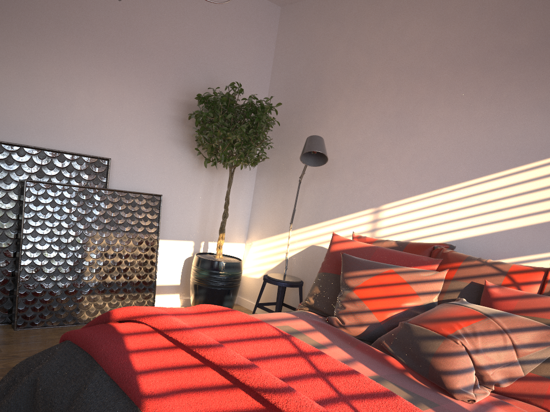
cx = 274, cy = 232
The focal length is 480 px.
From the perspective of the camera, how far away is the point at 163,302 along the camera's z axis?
4.23m

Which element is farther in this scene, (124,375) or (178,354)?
(178,354)

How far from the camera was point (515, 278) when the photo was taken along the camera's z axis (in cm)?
252

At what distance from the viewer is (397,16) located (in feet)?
11.6

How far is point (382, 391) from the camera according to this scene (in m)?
1.54

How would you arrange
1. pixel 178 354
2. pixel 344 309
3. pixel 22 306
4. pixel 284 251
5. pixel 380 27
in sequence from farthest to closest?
1. pixel 284 251
2. pixel 380 27
3. pixel 22 306
4. pixel 344 309
5. pixel 178 354

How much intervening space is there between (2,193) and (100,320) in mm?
1513

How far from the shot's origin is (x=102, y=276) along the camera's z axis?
141 inches

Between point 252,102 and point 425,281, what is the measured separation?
2130 millimetres

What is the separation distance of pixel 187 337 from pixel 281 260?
2638mm

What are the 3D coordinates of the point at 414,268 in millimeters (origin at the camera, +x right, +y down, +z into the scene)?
(801, 209, 2732)

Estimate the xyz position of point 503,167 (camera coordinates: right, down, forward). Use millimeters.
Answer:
(1389, -397, 2898)

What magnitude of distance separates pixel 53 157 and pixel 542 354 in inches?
126

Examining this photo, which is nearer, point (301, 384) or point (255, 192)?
point (301, 384)

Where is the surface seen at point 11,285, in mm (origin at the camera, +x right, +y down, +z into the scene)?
(-1819, 366, 3283)

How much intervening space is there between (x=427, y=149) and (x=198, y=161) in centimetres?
198

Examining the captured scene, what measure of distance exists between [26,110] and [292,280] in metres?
2.29

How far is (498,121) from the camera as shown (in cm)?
293

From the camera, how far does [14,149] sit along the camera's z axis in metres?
3.20

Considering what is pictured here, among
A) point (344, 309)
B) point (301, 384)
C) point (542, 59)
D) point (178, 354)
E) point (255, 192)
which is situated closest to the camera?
point (301, 384)

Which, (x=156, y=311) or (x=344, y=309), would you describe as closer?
(x=156, y=311)

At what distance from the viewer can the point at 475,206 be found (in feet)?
9.89

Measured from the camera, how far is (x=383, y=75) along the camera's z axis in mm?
3597
